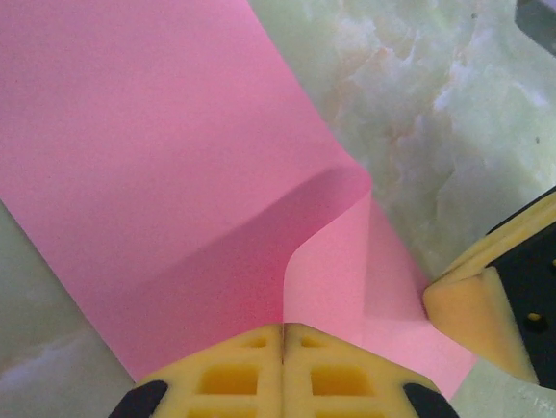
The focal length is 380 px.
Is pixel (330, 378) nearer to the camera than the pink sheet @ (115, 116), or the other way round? Pixel (330, 378).
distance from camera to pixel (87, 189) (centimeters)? 10.3 centimeters.
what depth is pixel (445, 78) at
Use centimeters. 17.4 centimeters.
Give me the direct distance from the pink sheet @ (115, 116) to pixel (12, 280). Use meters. 0.051 meters.
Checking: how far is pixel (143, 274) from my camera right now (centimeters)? 10.5 centimeters.
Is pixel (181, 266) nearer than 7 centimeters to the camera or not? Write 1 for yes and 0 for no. 0
